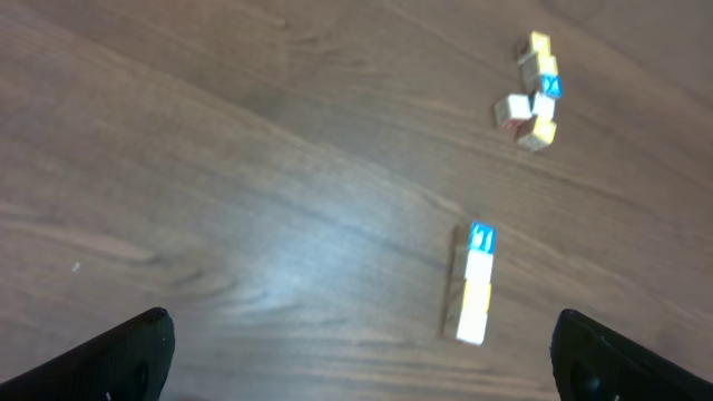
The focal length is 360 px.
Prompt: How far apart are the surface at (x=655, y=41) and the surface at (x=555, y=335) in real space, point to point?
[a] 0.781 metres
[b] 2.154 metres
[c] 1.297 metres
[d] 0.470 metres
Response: [a]

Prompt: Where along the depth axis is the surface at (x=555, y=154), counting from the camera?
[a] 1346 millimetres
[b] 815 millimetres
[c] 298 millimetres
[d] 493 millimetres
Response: [d]

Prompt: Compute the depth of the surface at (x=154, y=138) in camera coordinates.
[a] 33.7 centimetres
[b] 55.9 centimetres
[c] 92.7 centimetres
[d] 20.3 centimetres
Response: [a]

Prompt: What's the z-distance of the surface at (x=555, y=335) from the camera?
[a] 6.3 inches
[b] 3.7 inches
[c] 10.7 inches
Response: [b]

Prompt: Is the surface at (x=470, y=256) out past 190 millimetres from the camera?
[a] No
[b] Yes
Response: [b]

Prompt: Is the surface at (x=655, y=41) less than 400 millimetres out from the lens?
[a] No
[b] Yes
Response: [a]

